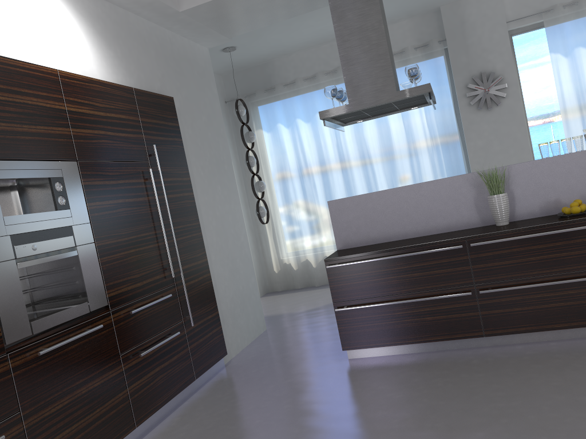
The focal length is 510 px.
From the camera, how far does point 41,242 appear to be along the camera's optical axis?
289 centimetres

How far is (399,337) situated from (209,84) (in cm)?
331

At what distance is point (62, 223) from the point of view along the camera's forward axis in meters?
3.06

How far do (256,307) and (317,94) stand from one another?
11.4ft

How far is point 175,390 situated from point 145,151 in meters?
1.86

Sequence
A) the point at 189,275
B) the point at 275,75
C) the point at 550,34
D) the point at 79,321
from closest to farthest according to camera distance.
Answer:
the point at 79,321, the point at 189,275, the point at 550,34, the point at 275,75

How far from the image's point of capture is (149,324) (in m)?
3.68

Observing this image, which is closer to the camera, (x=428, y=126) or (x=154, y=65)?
(x=154, y=65)

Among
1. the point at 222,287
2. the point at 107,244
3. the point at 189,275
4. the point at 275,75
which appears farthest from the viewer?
the point at 275,75

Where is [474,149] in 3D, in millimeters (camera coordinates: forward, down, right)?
(6780, -937, 2427)

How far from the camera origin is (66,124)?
128 inches

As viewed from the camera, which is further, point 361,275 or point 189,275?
point 189,275

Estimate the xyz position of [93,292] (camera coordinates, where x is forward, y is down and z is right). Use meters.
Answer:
(3.21, 0.46, -1.26)

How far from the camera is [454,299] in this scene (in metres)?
3.81

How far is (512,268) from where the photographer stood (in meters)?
3.66

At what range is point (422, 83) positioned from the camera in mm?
6977

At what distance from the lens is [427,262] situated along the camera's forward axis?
3838 mm

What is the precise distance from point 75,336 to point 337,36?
3169 millimetres

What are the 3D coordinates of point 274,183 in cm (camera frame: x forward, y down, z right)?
(779, -56, -29)

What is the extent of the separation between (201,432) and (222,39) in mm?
3930

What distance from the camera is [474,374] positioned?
337 cm

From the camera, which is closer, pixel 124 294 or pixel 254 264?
pixel 124 294

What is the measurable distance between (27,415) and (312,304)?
4245 millimetres
